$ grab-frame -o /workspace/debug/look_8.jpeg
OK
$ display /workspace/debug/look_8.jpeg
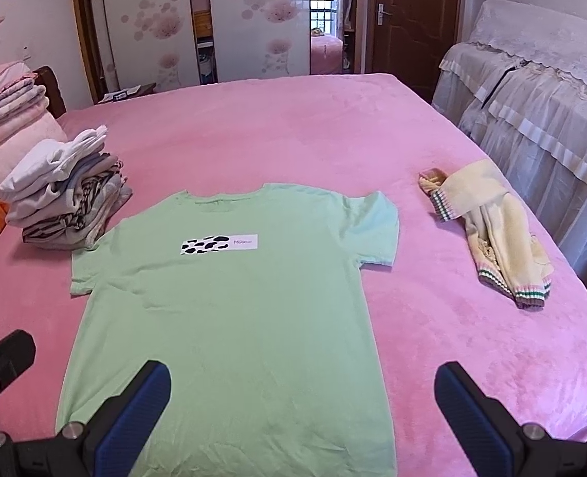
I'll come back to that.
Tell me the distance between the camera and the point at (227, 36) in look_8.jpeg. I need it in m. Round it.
1.9

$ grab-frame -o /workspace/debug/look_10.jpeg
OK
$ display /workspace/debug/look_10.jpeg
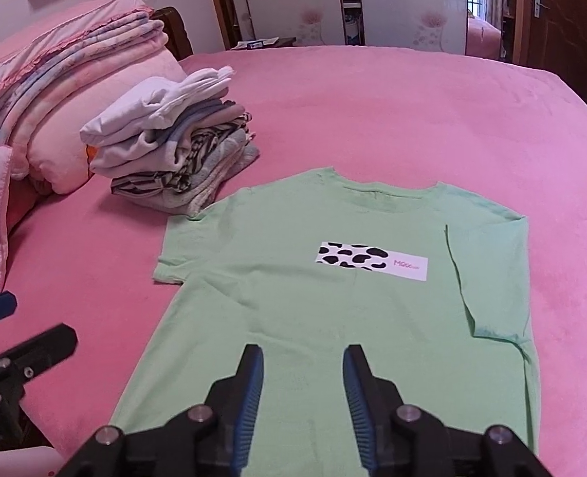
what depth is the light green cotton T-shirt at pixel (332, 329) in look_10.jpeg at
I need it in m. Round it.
0.3

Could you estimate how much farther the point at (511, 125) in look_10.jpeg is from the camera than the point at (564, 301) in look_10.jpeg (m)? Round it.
0.3

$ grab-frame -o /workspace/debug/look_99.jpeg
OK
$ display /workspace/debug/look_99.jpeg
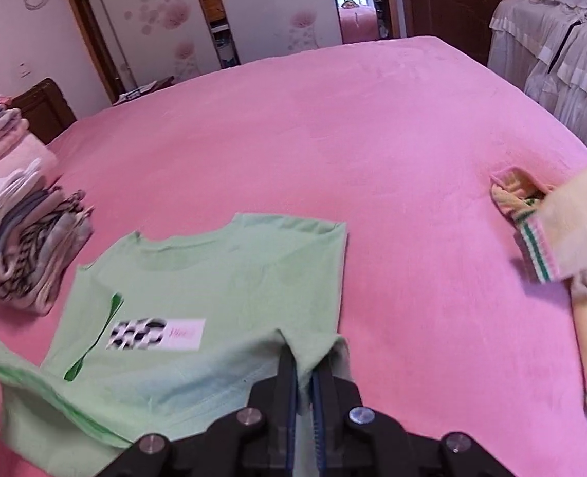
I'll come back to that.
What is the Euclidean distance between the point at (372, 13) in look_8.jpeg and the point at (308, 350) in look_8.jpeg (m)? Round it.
2.9

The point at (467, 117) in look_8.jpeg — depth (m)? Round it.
1.4

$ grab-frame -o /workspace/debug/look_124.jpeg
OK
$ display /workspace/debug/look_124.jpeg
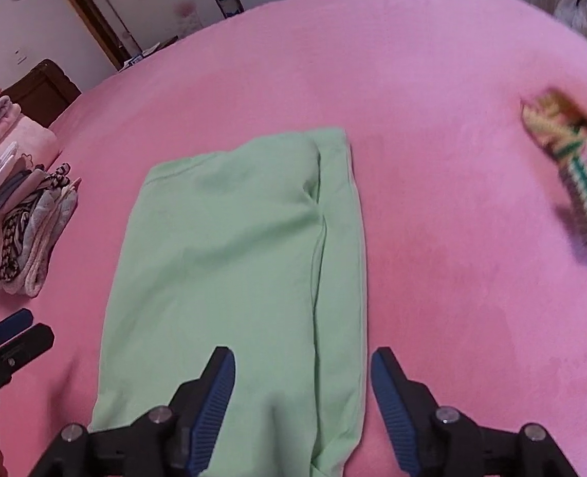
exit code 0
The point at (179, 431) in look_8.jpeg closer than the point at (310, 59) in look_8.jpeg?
yes

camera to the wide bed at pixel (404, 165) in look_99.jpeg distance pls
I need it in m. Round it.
0.4

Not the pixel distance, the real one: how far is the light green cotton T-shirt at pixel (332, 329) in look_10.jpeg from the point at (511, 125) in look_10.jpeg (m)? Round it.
0.7

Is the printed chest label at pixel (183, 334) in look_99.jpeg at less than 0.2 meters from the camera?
no

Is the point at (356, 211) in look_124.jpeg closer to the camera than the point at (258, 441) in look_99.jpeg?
no

